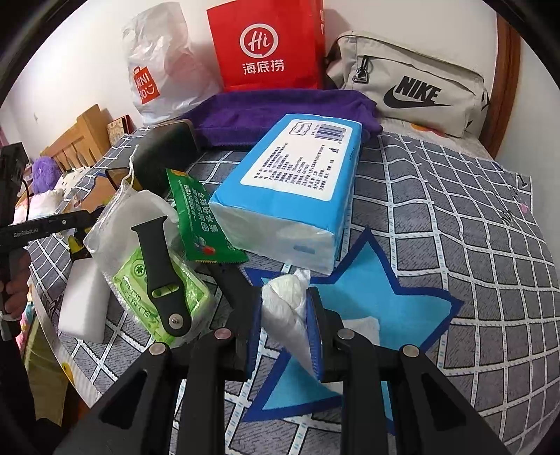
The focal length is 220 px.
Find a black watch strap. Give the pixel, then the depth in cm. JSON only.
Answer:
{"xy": [159, 270], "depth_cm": 13.3}

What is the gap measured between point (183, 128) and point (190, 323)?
0.821 ft

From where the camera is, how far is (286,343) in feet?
0.352

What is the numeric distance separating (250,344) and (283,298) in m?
0.043

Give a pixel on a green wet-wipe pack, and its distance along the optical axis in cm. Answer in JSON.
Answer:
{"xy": [140, 294], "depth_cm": 12.4}

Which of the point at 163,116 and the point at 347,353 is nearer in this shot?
the point at 347,353

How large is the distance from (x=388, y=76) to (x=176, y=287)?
17.99 inches

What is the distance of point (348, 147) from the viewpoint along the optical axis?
6.53 inches

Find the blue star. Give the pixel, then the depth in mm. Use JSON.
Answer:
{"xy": [385, 305], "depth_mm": 137}

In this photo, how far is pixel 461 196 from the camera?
0.196 metres

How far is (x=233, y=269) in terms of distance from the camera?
165mm

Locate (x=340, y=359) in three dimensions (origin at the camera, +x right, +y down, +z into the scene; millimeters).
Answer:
(20, 43, 66)

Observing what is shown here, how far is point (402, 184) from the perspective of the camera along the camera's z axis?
20.7 cm

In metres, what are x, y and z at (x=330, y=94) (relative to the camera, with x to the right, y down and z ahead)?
(0.090, -0.283, 0.350)

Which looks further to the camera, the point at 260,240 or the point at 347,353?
the point at 260,240

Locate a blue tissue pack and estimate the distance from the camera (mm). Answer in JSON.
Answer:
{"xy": [291, 196], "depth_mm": 133}

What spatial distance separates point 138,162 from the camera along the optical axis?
0.193m

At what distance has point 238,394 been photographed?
0.111 metres

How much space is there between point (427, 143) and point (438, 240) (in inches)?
9.25

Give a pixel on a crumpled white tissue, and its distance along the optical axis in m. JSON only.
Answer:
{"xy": [289, 301], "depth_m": 0.112}

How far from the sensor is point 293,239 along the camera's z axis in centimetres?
13.8

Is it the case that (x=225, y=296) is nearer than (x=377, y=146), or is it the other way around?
(x=225, y=296)
